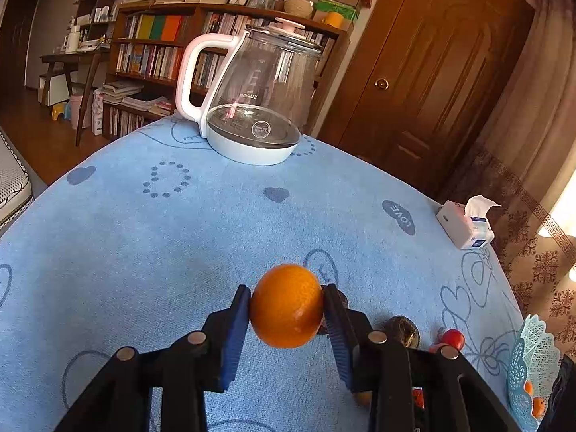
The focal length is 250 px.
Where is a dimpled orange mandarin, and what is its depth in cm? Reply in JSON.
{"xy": [286, 302], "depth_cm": 10.0}
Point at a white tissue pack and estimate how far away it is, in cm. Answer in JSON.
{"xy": [465, 223], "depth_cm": 36.4}
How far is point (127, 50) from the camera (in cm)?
112.0
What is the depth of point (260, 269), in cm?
21.2
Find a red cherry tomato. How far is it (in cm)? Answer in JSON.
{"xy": [452, 336], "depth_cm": 20.0}
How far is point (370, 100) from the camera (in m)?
1.15
